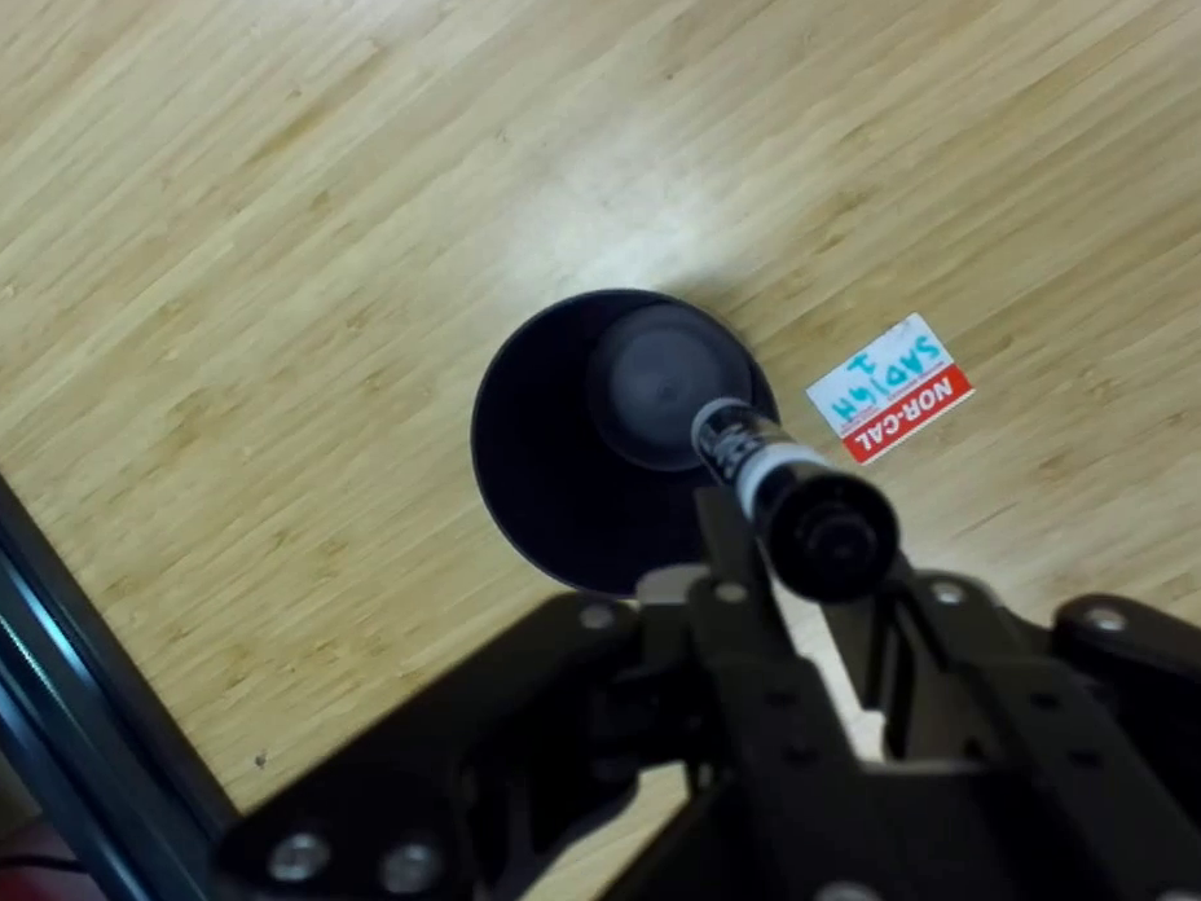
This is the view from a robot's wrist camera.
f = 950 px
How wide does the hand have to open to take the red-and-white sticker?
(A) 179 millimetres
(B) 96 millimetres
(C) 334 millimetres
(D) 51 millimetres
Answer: D
